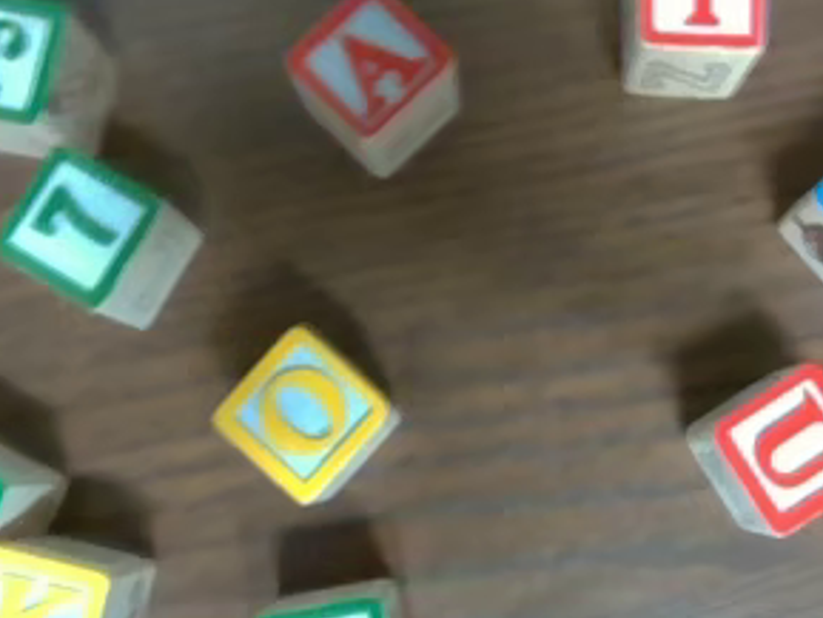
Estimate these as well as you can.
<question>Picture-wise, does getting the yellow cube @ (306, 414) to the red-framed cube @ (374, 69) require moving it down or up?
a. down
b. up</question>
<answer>b</answer>
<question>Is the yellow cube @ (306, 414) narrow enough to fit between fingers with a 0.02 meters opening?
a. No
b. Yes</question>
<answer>a</answer>
